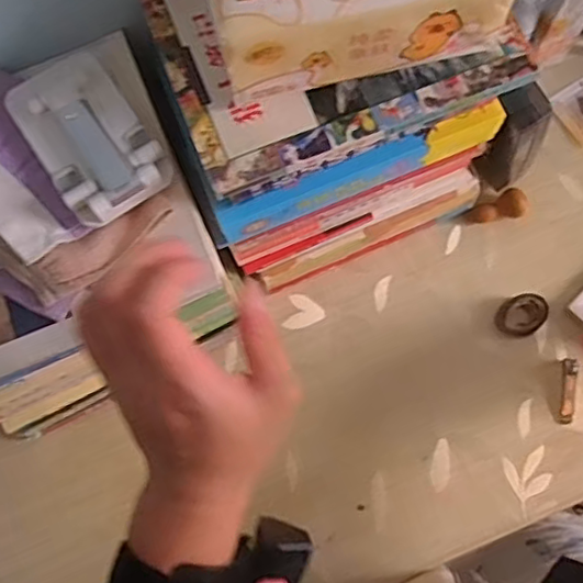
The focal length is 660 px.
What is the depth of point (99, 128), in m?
0.387
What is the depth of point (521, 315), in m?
0.615
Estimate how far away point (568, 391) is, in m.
0.605
